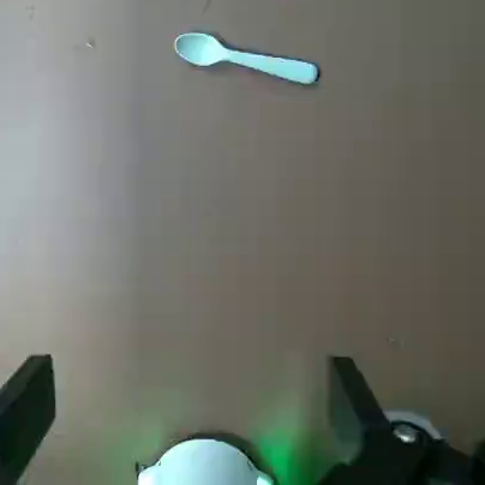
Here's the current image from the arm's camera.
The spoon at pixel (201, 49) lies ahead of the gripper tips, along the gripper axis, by 37.6 cm.
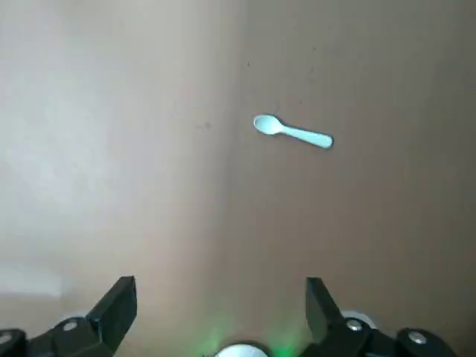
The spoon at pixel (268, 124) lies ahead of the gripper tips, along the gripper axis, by 41.5 cm.
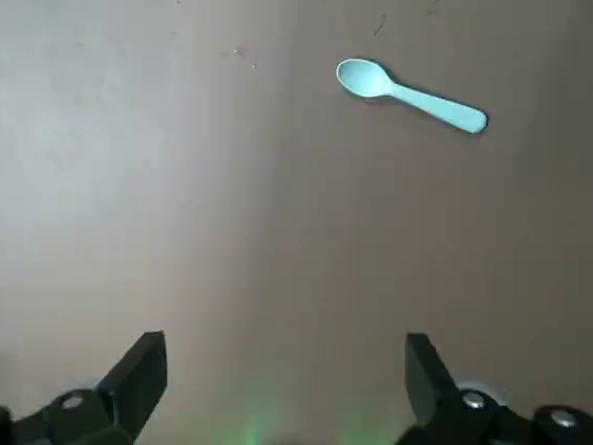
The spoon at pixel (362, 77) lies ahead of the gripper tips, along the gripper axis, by 26.0 cm.
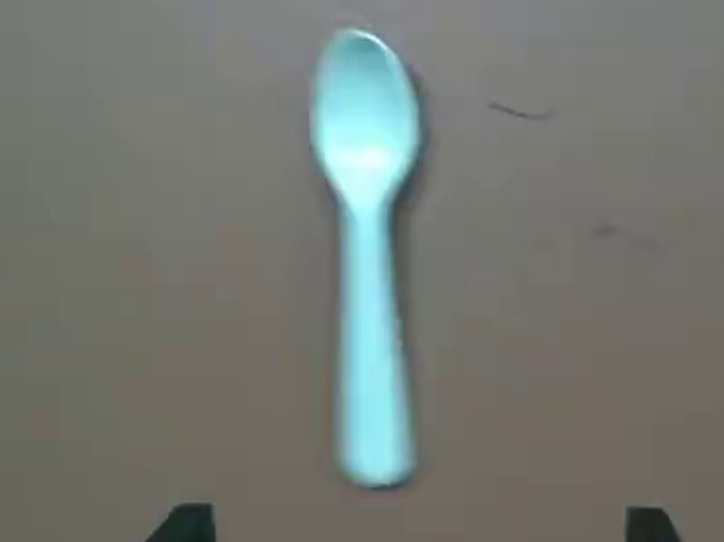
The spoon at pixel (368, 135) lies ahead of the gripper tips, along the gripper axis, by 10.4 cm.
